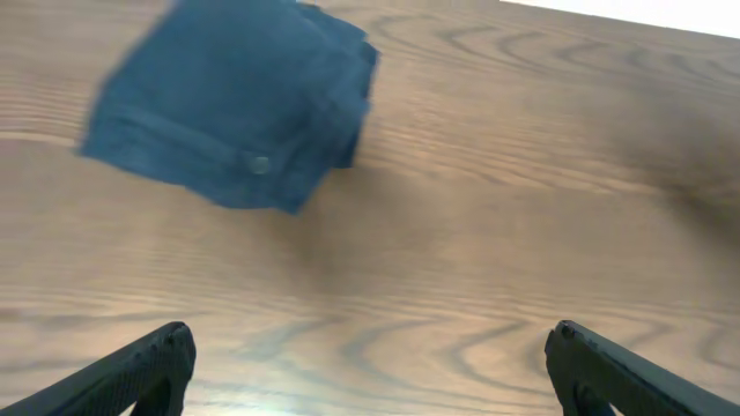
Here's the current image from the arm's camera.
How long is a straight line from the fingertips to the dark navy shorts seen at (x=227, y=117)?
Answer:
36.2 centimeters
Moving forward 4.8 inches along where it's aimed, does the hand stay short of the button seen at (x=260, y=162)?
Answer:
yes
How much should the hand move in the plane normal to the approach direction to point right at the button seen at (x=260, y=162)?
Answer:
11.6 centimeters left and 5.6 centimeters down
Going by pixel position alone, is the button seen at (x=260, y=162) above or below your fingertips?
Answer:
above
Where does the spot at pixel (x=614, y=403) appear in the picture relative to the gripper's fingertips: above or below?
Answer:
below
